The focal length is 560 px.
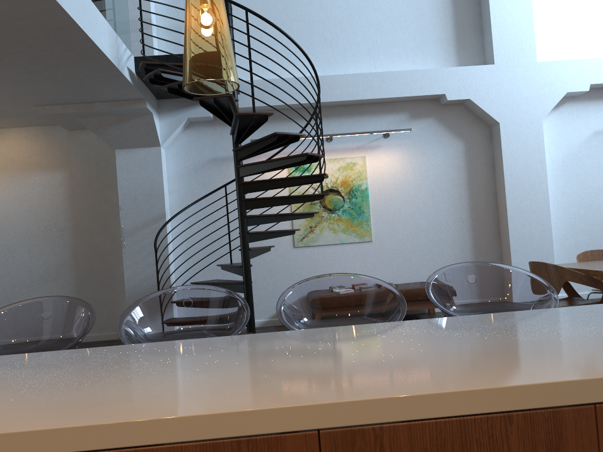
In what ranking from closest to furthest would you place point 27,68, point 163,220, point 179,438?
point 179,438 < point 27,68 < point 163,220

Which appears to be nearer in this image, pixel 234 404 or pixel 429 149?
pixel 234 404

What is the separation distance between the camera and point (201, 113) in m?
7.46

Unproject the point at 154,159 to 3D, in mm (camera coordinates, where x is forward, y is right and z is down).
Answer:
(7417, -1947, -887)

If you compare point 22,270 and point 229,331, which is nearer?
point 229,331

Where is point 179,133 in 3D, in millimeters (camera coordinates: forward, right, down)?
(7697, -1681, -1268)

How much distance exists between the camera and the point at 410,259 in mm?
7862

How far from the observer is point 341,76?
7.57m

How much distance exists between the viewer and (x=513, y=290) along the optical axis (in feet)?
8.15

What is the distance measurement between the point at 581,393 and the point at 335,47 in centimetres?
733

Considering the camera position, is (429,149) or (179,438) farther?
(429,149)

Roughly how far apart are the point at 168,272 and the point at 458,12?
5454 mm

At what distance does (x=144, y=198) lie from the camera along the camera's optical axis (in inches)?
291

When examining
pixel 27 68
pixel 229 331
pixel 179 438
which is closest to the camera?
pixel 179 438

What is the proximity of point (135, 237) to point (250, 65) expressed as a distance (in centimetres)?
312

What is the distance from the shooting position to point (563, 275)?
454 cm

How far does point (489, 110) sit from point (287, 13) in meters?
3.12

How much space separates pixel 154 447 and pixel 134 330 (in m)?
1.26

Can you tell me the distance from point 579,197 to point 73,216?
7.11 meters

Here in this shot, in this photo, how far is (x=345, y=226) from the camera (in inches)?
308

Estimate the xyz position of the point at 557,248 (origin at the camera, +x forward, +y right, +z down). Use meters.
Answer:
(7.97, 3.64, 0.31)

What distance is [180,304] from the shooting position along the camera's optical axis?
2.47 m

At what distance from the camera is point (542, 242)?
7.65m
